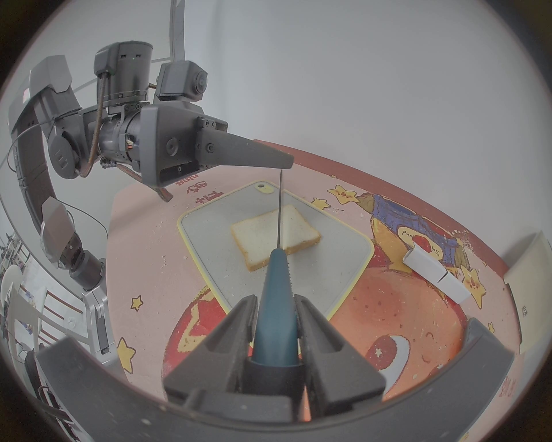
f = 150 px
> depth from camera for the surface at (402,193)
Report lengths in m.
0.295 m
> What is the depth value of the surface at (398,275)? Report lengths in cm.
15.0 cm
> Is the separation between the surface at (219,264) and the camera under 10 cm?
nope
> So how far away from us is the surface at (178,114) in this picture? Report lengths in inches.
2.6 in
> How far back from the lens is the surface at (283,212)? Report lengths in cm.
21.6 cm
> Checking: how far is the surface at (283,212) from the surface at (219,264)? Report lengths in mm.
112 mm
